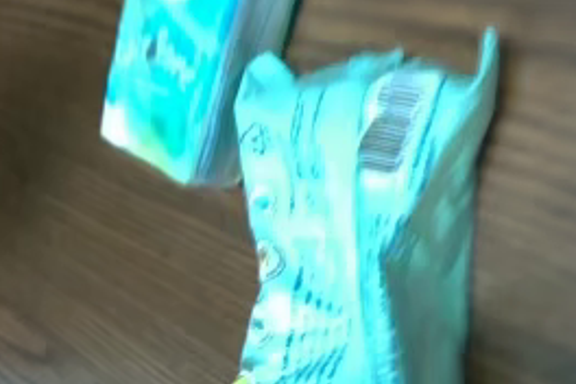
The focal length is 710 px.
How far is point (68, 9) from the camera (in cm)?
29.1
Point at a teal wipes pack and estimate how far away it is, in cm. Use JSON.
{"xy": [361, 134], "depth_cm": 16.9}
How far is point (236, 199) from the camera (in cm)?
23.5
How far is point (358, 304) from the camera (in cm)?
17.0
